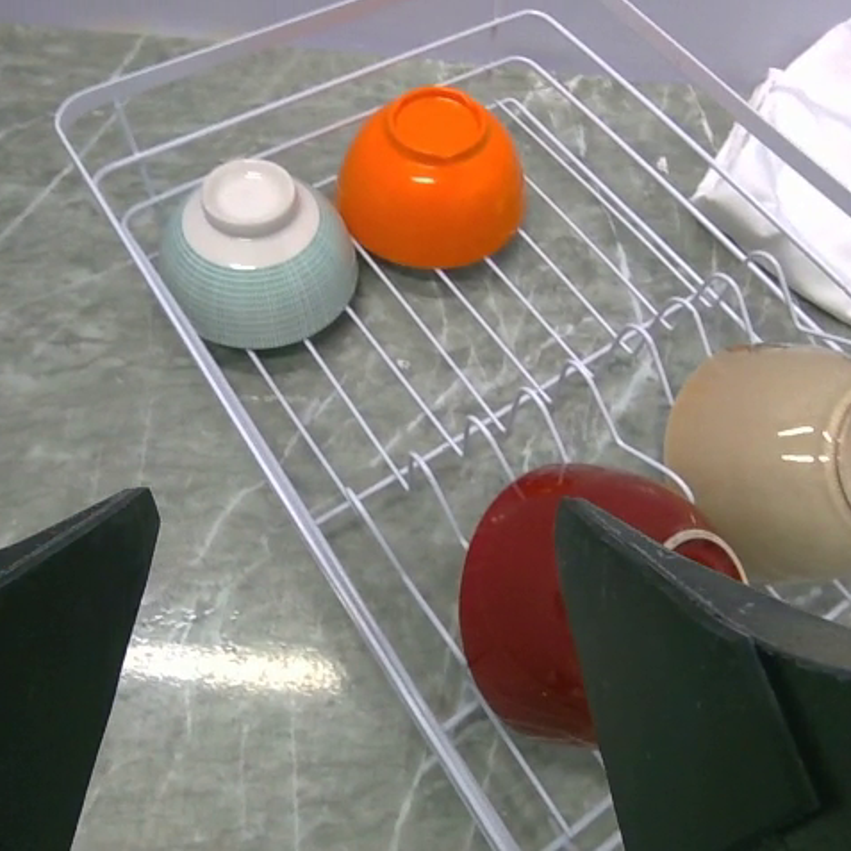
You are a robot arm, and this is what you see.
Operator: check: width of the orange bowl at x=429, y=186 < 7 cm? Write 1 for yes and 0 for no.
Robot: 0
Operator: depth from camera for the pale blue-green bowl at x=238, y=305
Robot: The depth of the pale blue-green bowl at x=238, y=305 is 35.5 cm.
